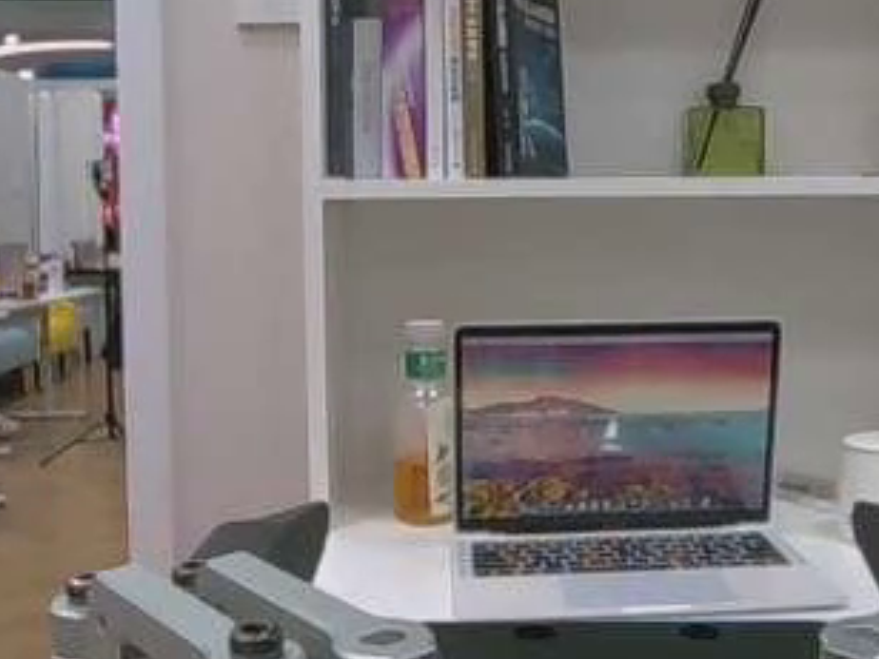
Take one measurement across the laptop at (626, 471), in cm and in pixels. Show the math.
True size ≈ 28.5 cm
Edge pixels: (459, 474), (772, 469)
Size in the image = √((772 - 459)² + (474 - 469)²) = 313 px
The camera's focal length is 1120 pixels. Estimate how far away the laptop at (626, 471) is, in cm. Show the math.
Distance = focal length × true size / size in the image = 1120 × 28.5 / 313 = 102.0 cm
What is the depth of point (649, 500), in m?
1.019
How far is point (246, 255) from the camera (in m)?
1.281
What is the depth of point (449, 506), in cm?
109.2
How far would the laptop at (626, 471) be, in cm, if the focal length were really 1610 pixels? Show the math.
Distance = focal length × true size / size in the image = 1610 × 28.5 / 313 = 146.6 cm
